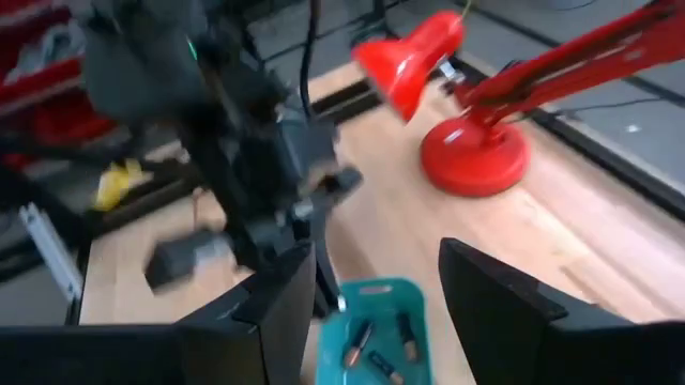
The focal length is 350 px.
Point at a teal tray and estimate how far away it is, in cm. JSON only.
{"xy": [383, 297], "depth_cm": 37.1}
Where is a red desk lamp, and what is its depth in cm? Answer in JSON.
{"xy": [474, 149], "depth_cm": 48.3}
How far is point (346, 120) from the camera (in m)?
0.644
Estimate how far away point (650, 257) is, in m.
0.364
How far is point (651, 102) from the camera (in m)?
1.615
